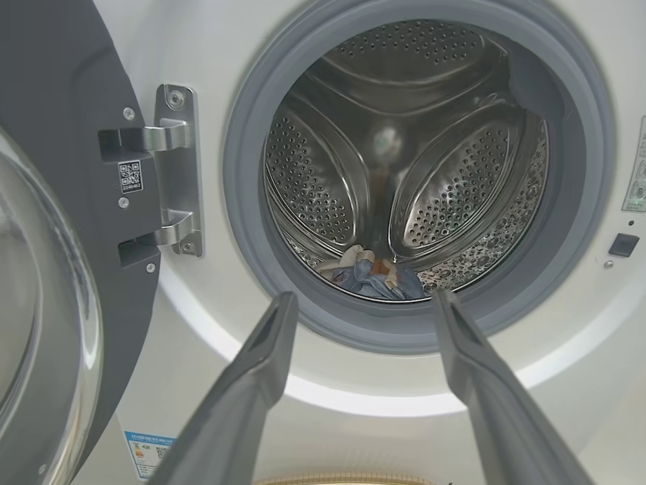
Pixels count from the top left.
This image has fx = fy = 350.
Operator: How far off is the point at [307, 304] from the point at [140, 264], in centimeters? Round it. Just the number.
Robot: 14
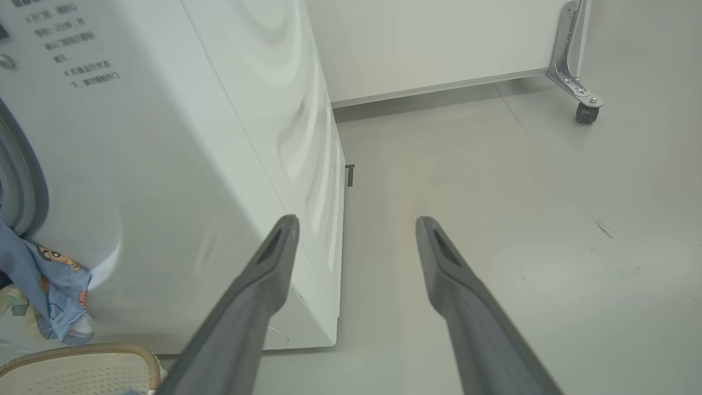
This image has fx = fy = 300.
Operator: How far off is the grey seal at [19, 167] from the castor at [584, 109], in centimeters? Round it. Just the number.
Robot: 92
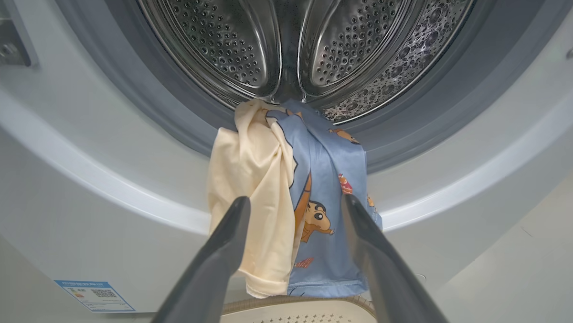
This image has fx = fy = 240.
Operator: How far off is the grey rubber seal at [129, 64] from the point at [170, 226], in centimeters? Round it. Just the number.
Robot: 14
